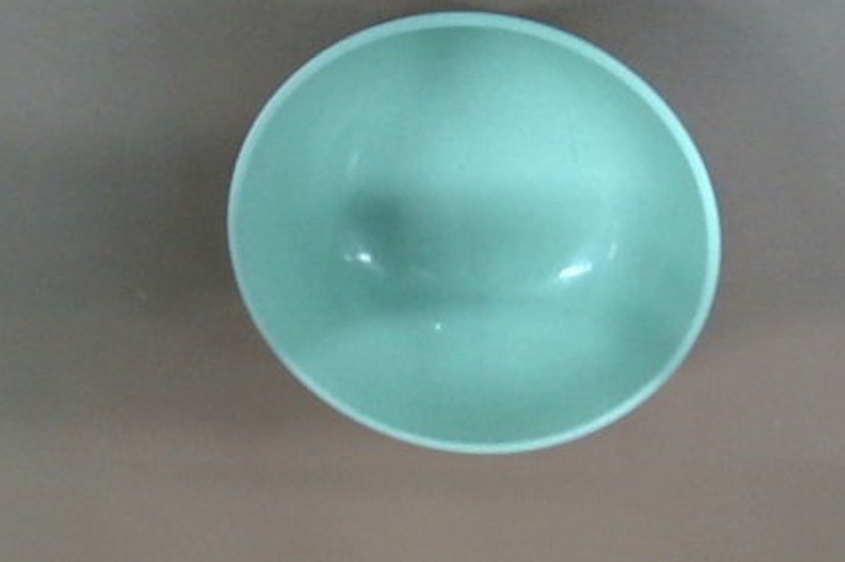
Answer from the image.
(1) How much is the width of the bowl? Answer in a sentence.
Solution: My estimate is 0.14 metres.
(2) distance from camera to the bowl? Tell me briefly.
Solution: Around 0.26 metres.
